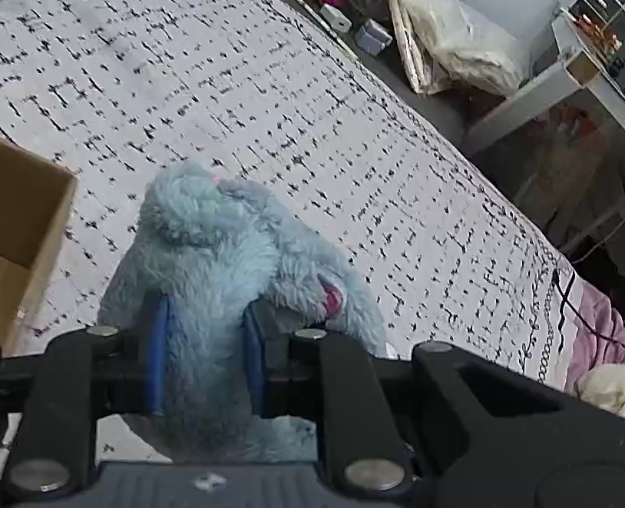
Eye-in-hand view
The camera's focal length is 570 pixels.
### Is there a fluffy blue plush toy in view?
yep

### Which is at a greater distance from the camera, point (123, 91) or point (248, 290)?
point (123, 91)

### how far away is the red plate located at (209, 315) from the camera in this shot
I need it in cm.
not in this picture

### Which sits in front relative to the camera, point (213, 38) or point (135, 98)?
point (135, 98)

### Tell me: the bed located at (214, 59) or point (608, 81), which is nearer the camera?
bed located at (214, 59)

